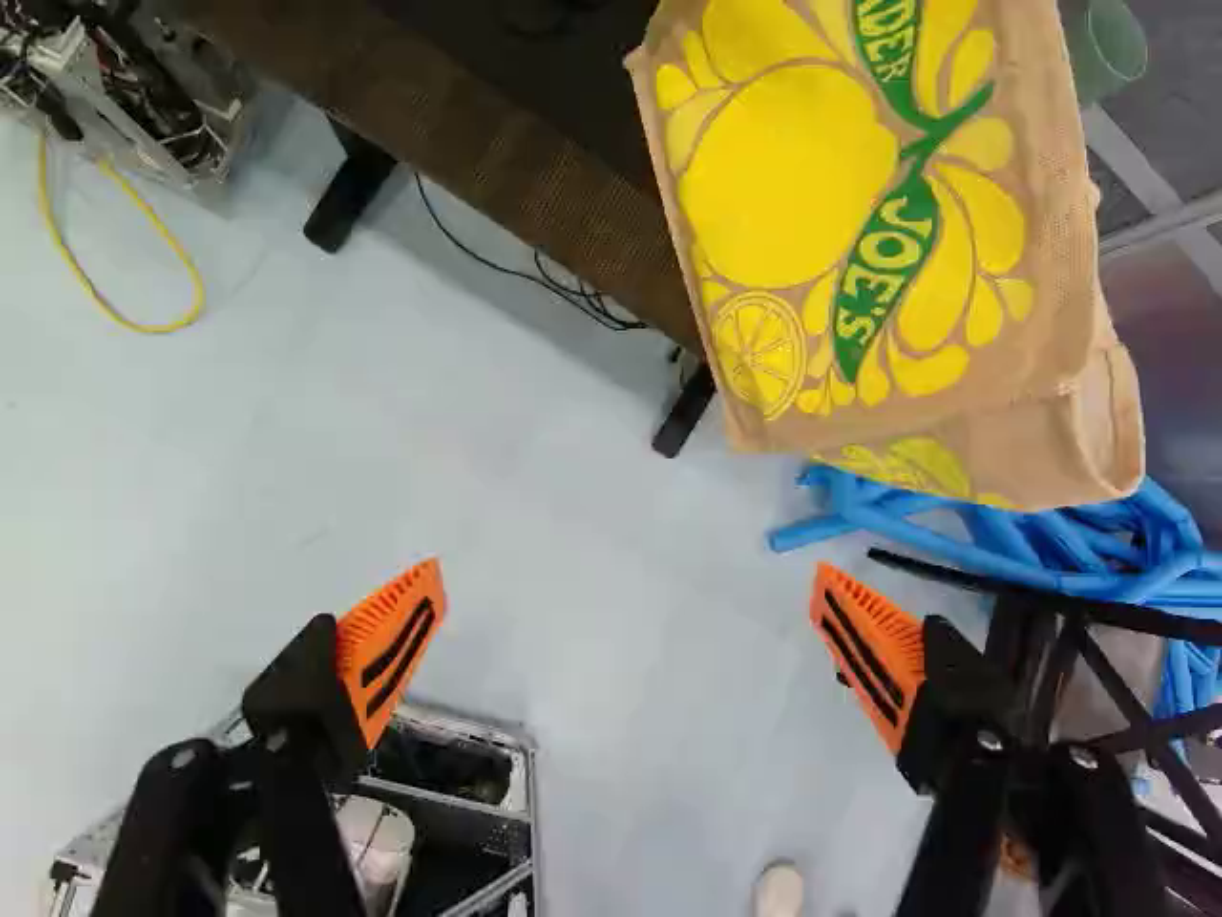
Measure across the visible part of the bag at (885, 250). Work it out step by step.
Physical size ≈ 31.2 cm
Edge pixels: (687, 291), (1097, 207)
Apparent size = √((1097 - 687)² + (291 - 207)²) = 419 px
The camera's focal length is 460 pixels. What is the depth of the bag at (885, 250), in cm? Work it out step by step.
Distance = focal length × physical size / apparent size = 460 × 31.2 / 419 = 34.3 cm
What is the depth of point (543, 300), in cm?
108.9
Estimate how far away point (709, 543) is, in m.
1.195
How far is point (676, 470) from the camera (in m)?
1.172
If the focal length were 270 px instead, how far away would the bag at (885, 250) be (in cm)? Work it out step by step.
Distance = focal length × physical size / apparent size = 270 × 31.2 / 419 = 20.1 cm
